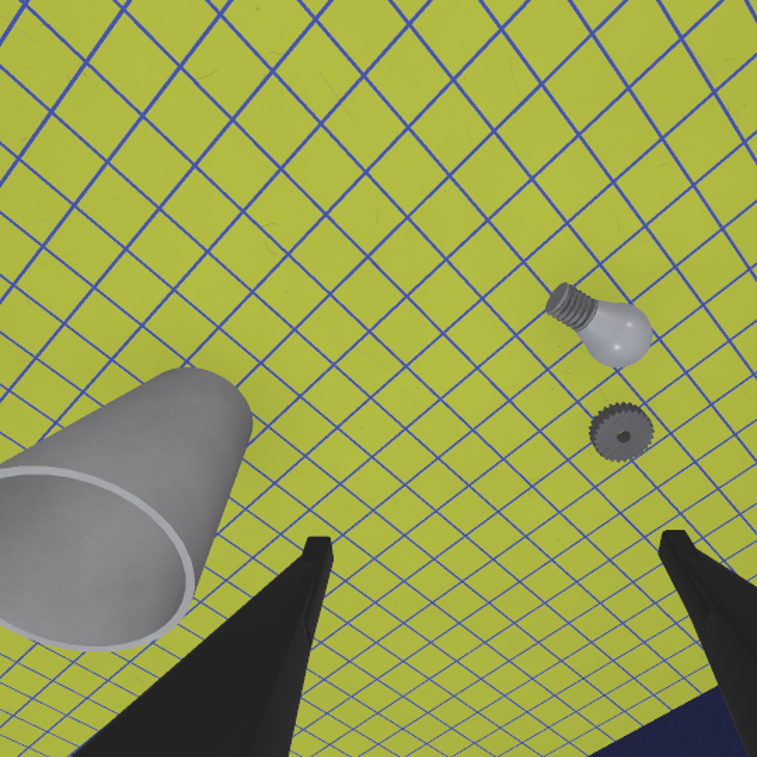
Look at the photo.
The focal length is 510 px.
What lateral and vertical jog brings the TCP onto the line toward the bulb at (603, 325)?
2.4 inches right, then 0.2 inches up.
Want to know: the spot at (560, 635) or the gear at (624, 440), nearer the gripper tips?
The gear at (624, 440).
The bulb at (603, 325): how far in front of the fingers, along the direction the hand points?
Roughly 5.0 inches.
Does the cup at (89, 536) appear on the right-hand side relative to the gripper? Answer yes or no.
No.
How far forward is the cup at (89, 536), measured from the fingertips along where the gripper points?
Roughly 3.2 inches.
